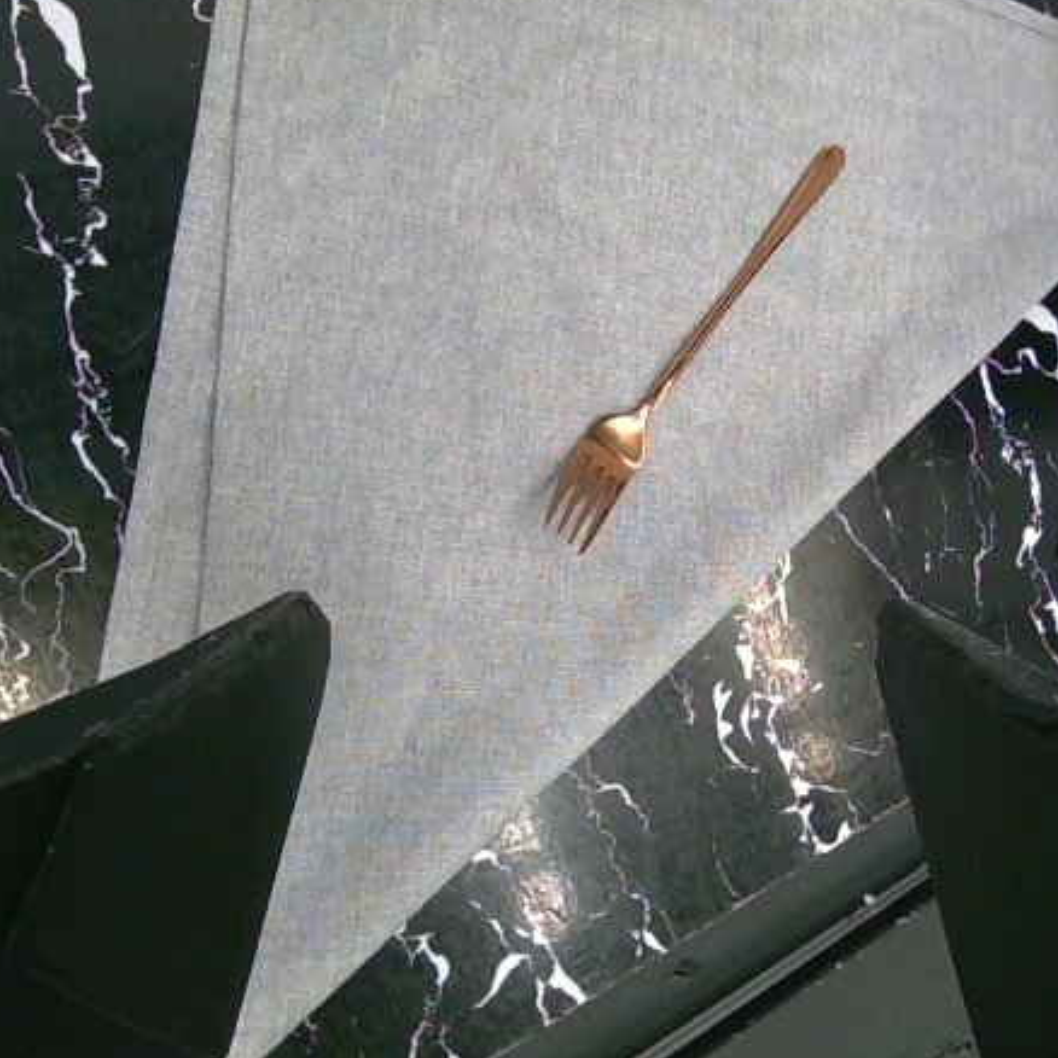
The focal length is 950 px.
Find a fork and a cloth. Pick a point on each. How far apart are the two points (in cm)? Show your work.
Fork: at (612, 448), depth ≈ 34.9 cm
Cloth: at (501, 136), depth ≈ 34.0 cm
Offset in the image plane ≈ 11.9 cm
Depth offset = 34.9 - 34.0 = 0.9 cm
Distance = √(offset in the image plane² + depth offset²) = √(11.9² + 0.9²) = 11.9 cm
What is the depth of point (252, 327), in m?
0.302
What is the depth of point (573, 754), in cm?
33.6
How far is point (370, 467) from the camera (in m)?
0.315
